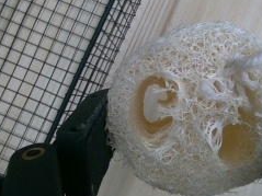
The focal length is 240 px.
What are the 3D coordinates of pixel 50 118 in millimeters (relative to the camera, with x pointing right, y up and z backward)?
(-79, -21, -253)

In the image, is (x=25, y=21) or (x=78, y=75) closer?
(x=78, y=75)

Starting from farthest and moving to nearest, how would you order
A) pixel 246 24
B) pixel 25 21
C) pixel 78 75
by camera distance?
1. pixel 25 21
2. pixel 246 24
3. pixel 78 75

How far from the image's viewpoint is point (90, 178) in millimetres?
74

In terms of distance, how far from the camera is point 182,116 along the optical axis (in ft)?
0.210

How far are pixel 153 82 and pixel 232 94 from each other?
2.2cm

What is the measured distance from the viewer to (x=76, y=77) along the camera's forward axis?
0.548 ft

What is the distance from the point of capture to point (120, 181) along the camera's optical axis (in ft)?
0.787

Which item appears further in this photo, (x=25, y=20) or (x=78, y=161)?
(x=25, y=20)

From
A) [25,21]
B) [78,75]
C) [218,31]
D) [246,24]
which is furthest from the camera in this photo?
[25,21]

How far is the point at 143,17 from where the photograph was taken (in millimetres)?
243

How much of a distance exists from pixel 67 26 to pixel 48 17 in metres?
0.022

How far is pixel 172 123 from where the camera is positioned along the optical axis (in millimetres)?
67

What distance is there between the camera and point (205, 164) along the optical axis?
0.065 m

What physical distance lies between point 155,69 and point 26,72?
22.6 centimetres

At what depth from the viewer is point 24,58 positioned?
0.260 meters

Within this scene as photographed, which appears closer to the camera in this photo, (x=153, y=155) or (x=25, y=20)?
(x=153, y=155)

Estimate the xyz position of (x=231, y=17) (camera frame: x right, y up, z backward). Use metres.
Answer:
(0.103, 0.082, -0.229)

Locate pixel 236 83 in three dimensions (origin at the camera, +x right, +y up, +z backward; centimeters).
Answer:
(2.8, 0.4, -6.0)

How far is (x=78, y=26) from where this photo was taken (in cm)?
25.3

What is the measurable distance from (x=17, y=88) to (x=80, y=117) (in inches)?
8.23

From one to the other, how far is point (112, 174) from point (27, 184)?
19.1 centimetres
